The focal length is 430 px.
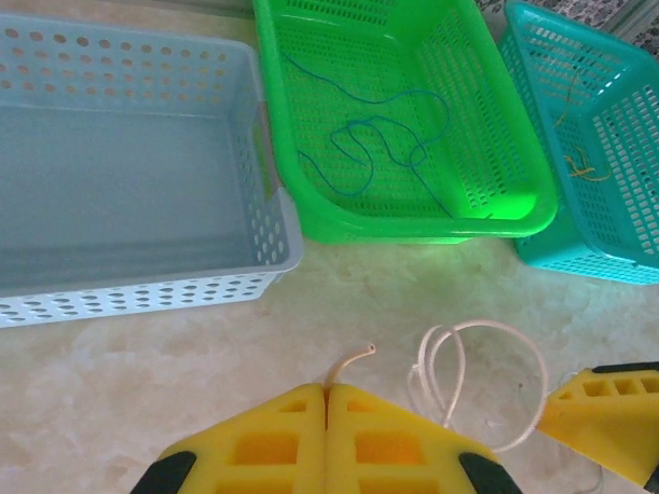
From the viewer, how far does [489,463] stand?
0.203 ft

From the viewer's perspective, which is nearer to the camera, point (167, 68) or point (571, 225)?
point (167, 68)

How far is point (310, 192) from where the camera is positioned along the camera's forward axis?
293 mm

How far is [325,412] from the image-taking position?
0.08m

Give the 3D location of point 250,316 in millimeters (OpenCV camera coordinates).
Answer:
(-63, 56, 339)

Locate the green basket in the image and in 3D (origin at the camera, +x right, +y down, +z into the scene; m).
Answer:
(416, 221), at (0.064, -0.019, 0.314)

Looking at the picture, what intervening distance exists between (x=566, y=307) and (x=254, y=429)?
48.2 cm

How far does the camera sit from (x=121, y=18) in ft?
1.42

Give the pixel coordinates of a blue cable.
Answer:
(362, 122)

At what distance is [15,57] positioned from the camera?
1.021 feet

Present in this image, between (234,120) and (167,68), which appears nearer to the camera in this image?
(167,68)

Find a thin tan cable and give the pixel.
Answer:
[344, 362]

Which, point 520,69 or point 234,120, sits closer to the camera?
point 234,120

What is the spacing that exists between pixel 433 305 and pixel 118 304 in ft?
0.89

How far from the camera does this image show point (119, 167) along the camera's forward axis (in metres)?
0.35

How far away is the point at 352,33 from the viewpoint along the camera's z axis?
21.31 inches

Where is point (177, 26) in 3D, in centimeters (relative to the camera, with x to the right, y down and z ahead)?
(-16.4, -23.8, 45.5)

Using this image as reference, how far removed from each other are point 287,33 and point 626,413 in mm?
483

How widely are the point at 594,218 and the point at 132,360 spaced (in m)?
0.56

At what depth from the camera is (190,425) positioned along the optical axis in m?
0.29

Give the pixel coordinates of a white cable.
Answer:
[460, 368]

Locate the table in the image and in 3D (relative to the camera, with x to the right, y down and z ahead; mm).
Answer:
(148, 380), at (-127, 94, 293)
